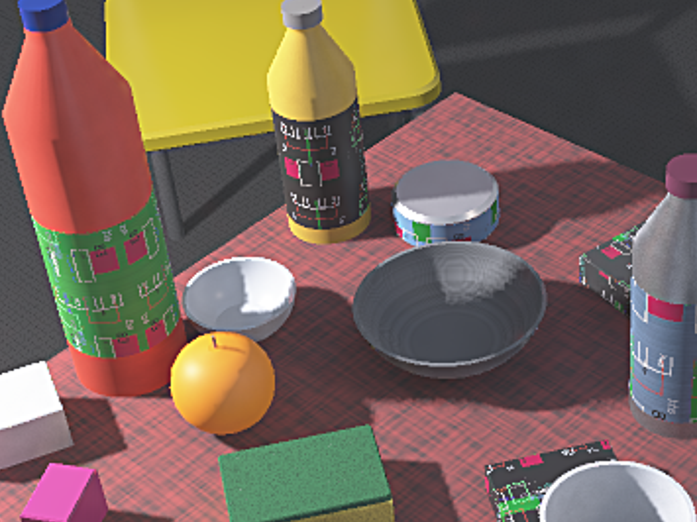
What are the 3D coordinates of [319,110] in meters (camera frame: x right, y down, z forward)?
(-0.023, -0.114, 1.229)

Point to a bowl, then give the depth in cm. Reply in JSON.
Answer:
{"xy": [240, 297], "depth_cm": 125.5}

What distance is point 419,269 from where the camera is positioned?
122.7 centimetres

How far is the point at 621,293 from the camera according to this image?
119.5 centimetres

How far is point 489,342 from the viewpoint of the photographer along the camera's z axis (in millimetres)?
1190

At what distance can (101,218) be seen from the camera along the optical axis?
1.087 m

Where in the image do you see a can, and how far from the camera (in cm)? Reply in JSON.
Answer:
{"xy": [444, 203], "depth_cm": 127.7}

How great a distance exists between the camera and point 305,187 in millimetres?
1276

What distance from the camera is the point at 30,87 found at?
104.2 cm

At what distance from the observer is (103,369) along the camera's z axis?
1.173 meters

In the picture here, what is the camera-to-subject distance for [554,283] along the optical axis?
1241mm

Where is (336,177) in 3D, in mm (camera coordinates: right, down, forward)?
(-10, -65, 1270)
